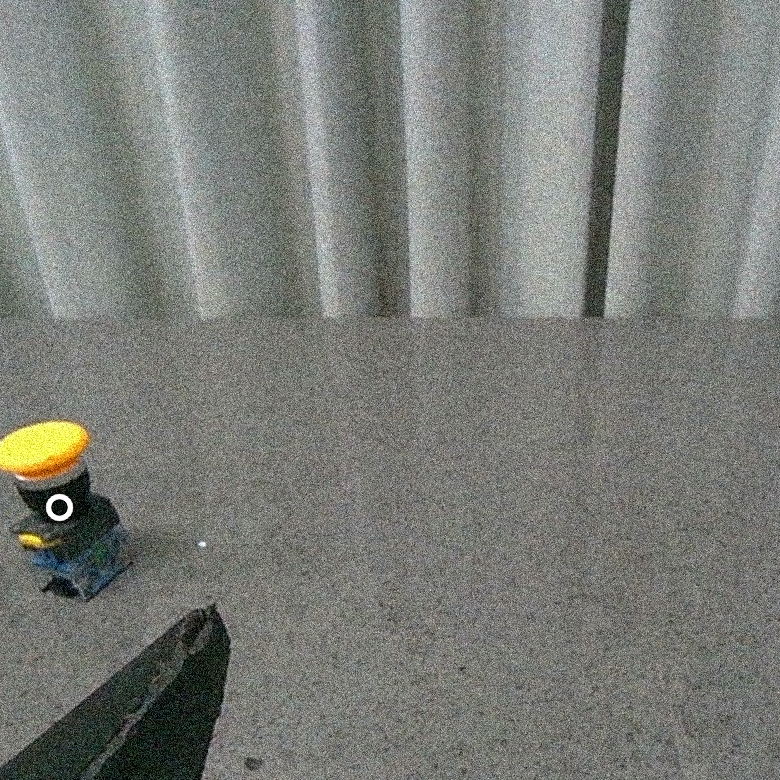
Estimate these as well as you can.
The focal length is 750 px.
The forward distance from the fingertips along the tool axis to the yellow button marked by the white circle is 20 cm.
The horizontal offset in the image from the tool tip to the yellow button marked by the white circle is 18 cm to the left.
